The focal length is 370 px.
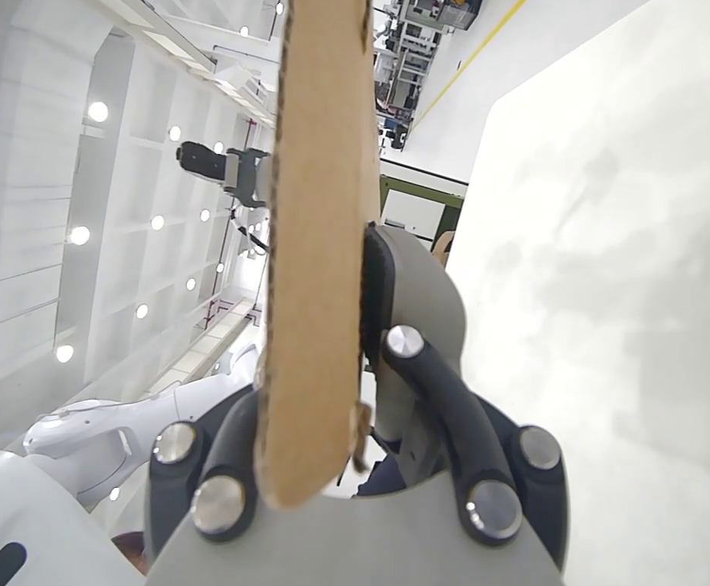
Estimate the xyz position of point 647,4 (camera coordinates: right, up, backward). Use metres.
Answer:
(0.268, 0.261, -0.275)

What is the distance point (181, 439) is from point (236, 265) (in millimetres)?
7839

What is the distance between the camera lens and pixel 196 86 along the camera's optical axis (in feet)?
17.276

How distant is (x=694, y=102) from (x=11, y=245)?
5.146 metres

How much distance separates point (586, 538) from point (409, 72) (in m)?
4.835

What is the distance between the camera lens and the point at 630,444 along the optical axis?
241mm

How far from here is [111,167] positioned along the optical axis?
14.241ft

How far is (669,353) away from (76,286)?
18.800ft

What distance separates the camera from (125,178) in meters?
4.642

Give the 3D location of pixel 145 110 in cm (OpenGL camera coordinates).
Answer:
(-276.5, 236.6, -454.3)

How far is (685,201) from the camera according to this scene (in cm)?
22.3

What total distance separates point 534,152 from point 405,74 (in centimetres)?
445.7

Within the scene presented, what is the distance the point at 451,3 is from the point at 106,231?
4726 millimetres

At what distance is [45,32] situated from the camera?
3.099 metres

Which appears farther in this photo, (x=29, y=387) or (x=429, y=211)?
(x=29, y=387)

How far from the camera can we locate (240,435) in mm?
72

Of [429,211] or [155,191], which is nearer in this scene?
[429,211]

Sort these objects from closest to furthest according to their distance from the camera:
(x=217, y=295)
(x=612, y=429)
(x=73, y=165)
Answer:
(x=612, y=429) → (x=73, y=165) → (x=217, y=295)

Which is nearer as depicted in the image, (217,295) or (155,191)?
(155,191)

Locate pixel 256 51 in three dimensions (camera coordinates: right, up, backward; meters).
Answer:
(-1.387, 3.291, -4.653)

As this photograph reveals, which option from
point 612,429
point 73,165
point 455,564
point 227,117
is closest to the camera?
point 455,564

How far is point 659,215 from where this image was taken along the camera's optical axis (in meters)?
0.245

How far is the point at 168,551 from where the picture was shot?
0.191 ft
